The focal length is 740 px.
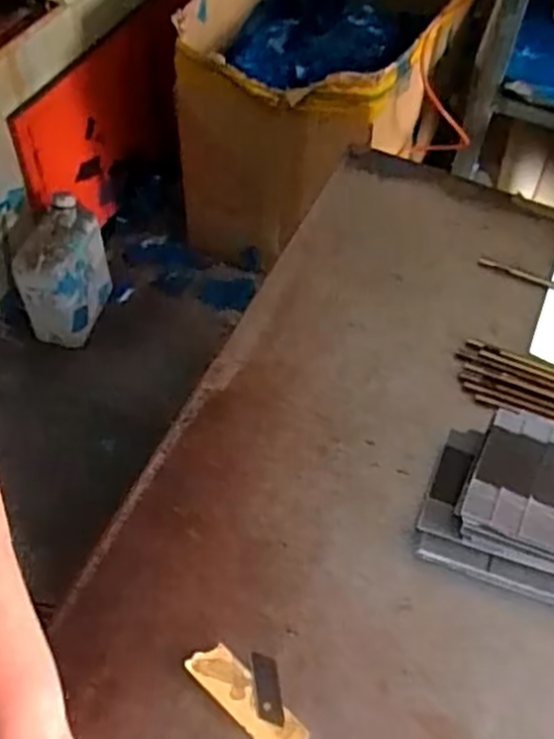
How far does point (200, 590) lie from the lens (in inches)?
20.72

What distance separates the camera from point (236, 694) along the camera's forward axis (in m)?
0.49

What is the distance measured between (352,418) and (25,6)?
1.01 meters

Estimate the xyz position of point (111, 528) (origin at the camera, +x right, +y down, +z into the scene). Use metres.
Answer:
(-0.123, 0.118, 0.553)

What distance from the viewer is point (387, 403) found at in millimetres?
631

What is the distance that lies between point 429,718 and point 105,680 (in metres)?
0.22

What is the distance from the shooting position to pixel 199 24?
4.311 feet

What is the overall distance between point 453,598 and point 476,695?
67 millimetres

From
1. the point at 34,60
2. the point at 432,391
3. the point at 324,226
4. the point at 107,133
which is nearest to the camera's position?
the point at 432,391

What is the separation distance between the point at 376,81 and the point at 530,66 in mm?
434

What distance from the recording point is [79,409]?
147.5cm

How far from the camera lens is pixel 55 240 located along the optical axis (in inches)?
54.04

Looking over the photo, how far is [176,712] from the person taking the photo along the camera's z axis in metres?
0.48

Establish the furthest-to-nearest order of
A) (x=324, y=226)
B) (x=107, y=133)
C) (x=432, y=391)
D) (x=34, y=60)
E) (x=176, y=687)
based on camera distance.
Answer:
(x=107, y=133), (x=34, y=60), (x=324, y=226), (x=432, y=391), (x=176, y=687)

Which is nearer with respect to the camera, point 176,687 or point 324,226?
point 176,687

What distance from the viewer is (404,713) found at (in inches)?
19.09

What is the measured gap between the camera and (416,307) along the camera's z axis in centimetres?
69.6

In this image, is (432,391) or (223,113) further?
(223,113)

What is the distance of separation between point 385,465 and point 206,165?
3.394ft

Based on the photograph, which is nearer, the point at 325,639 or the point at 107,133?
the point at 325,639

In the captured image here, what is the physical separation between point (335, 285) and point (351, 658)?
0.34 m

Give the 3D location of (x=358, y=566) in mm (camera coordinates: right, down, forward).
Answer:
(60, 146, 543)

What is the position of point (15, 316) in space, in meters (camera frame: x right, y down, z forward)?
(-0.531, -0.106, 1.519)
